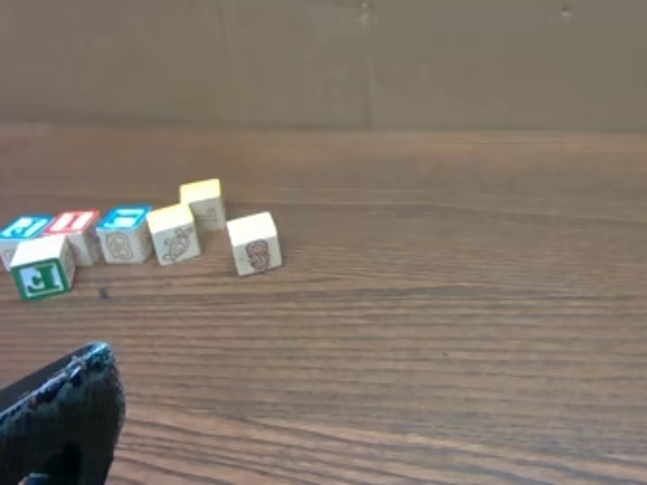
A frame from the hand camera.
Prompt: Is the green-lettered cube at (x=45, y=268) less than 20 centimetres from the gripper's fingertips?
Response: no

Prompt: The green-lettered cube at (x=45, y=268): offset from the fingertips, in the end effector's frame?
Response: left 25.2 centimetres, down 17.3 centimetres, forward 27.2 centimetres

